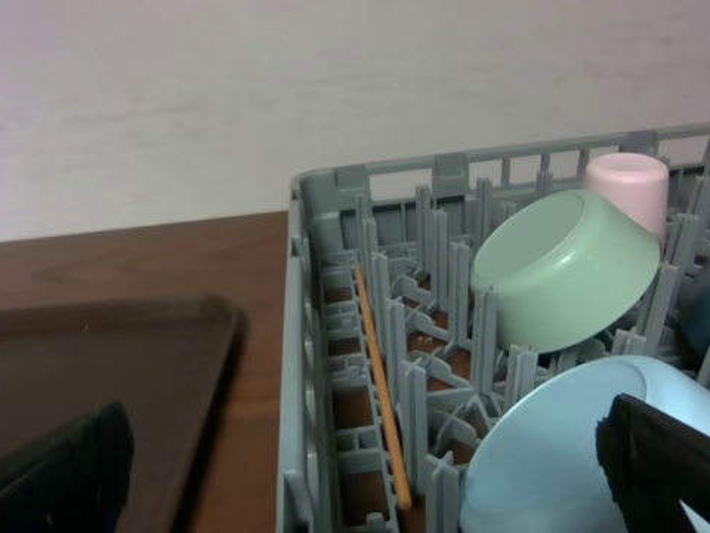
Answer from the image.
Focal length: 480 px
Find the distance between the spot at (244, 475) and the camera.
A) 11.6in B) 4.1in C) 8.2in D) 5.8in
A

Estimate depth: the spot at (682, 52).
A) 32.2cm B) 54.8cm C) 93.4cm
B

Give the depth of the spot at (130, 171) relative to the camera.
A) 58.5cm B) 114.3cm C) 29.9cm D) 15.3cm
A

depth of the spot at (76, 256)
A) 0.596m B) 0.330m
A

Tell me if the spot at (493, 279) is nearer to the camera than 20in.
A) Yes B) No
A

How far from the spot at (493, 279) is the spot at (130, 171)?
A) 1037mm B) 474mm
B

